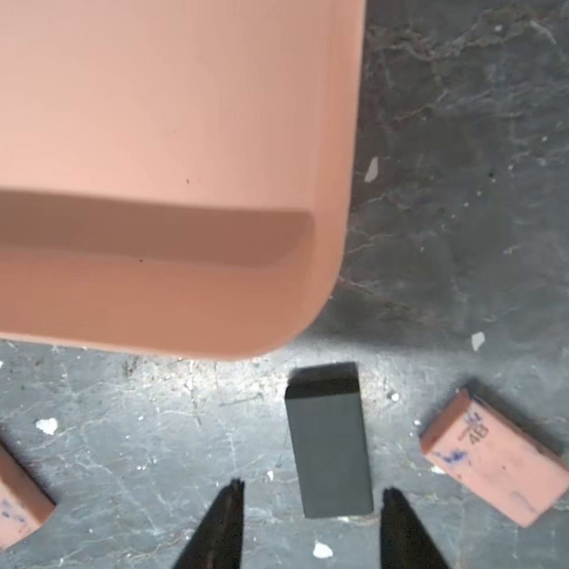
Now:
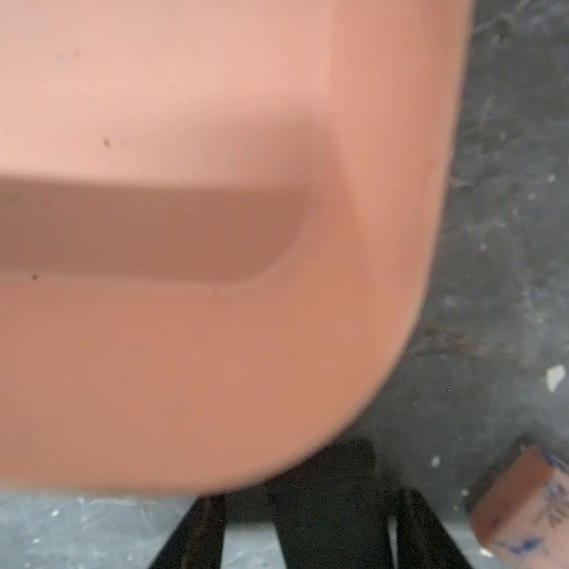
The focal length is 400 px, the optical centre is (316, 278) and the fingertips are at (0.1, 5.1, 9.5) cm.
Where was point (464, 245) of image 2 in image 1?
[409, 247]
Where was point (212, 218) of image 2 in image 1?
[249, 227]
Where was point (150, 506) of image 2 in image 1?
[202, 417]
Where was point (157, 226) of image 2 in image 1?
[216, 232]
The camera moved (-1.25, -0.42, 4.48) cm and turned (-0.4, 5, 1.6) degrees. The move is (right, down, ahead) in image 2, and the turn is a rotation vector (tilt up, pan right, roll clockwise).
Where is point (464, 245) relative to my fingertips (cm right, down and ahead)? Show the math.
In image 1: (409, 247)
Lens distortion: small
Without the rotation = (409, 247) rotated by (0.4, -5, -1.6) degrees = (372, 243)
Shift in x = 372 − 464 = -92 px
Pixels from centre = 372 − 316 = 56 px
Depth = (focal length × move right − pixels from centre × move ahead) / shift = (400 × (-1.25) − 56 × 4.48) / (-92) = (-500 − 250.88) / (-92) = -750.88 / (-92) = 8.2 cm
Right of the camera = (x − centre x) × depth / focal length = (464 − 316) × 8.2 / 400 = 3.0 cm
Down from the camera = (y − centre y) × depth / focal length = (245 − 278) × 8.2 / 400 = -0.7 cm
Offset = (right, down, depth) − fingertips = (3.0, -0.7, 8.2) − (0.1, 5.1, 9.5) = (2.9, -5.8, -1.3) cm
Would the fingertips close on that exact spot? no
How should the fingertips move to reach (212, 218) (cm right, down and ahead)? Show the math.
In image 1: (249, 227)
Lens distortion: small
Without the rotation = (249, 227) rotated by (0.4, -5, -1.6) degrees = (211, 226)
Shift in y = 226 − 218 = 8 px, too small to triangulate
Depth by eye ≈ 7.7 cm
Right of the camera = (x − centre x) × depth / focal length = (212 − 316) × 7.7 / 400 = -2.0 cm
Down from the camera = (y − centre y) × depth / focal length = (218 − 278) × 7.7 / 400 = -1.2 cm
Offset = (right, down, depth) − fingertips = (-2.0, -1.2, 7.7) − (0.1, 5.1, 9.5) = (-2.1, -6.3, -1.8) cm
Would the fingertips close on that exact spot? no
